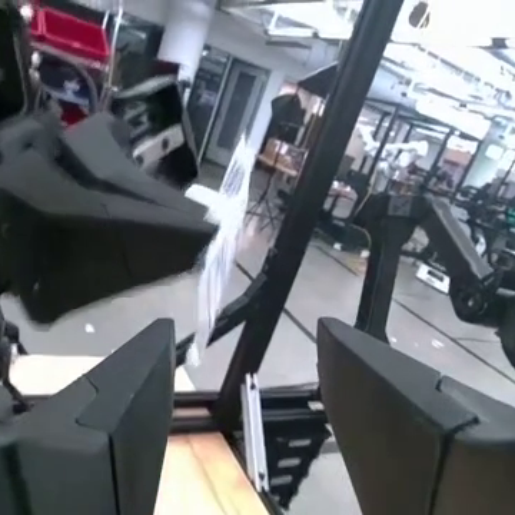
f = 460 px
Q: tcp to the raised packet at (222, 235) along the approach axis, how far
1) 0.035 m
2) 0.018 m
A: 1) 0.035 m
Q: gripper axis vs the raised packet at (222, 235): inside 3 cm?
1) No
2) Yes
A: 2) Yes
